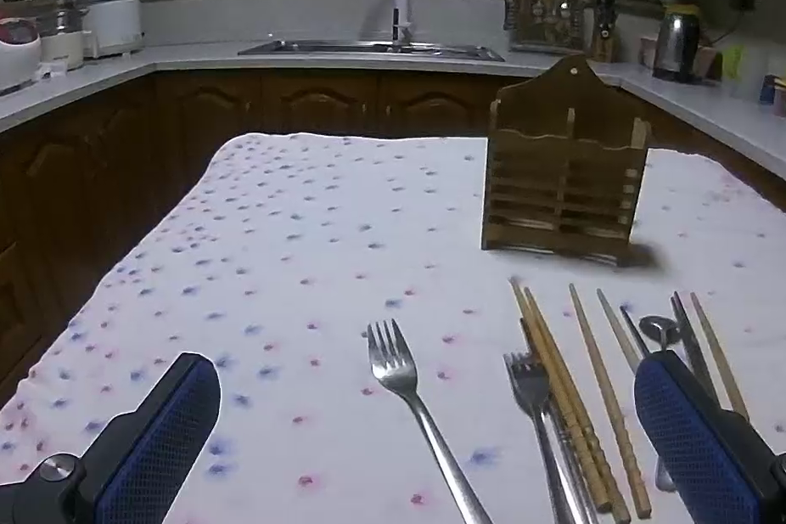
**Between saying the wooden utensil holder at (568, 143) is on the photo's right and saying it is on the photo's left, which is accurate, the second or the first?
A: the second B: the first**
B

**Compared with the spot now at the image centre, does the wooden utensil holder at (568, 143) slip out of the picture later or earlier when the camera turns right?
A: earlier B: later**
B

